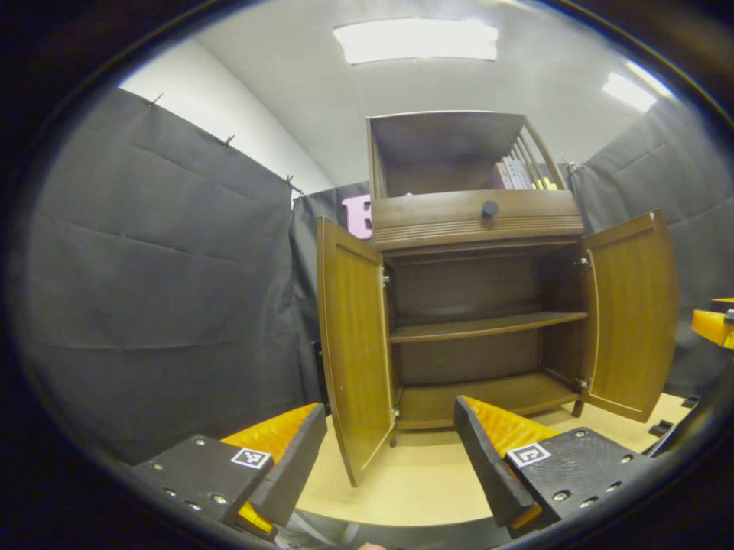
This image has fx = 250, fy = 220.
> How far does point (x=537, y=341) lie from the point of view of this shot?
767 mm
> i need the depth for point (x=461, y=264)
842 mm
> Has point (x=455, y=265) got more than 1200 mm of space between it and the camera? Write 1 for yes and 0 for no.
0
